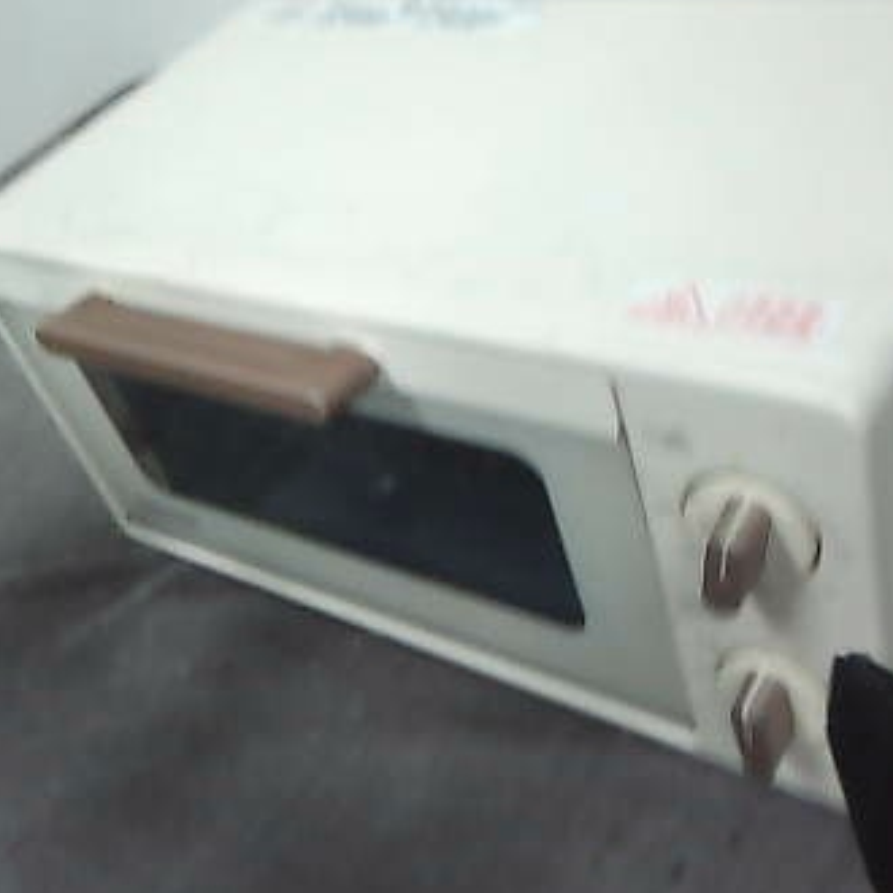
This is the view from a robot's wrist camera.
Before I do anything, I need to know how wide the handle at (269,374) is.
a) 0.9 inches
b) 0.3 inches
c) 1.6 inches
d) 0.5 inches
a)
If I'm looking through this camera, how far away is the handle at (269,374)?
a) 14.7 inches
b) 7.7 inches
a)
